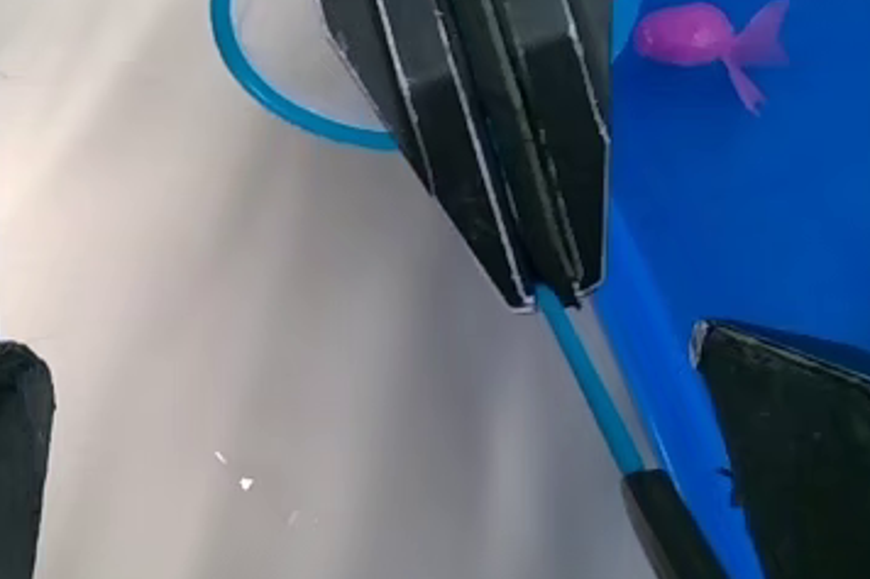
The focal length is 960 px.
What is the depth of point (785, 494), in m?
0.085
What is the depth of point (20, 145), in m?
0.334
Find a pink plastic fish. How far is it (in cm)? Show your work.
Pixel: (692, 35)
Edges: (677, 7), (785, 64)
Size in the image = √((785 − 677)² + (64 − 7)²) = 122 px
Physical size ≈ 3.1 cm
Distance = focal length × physical size ÷ size in the image = 960 × 3.1 ÷ 122 = 24.4 cm
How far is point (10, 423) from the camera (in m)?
0.086
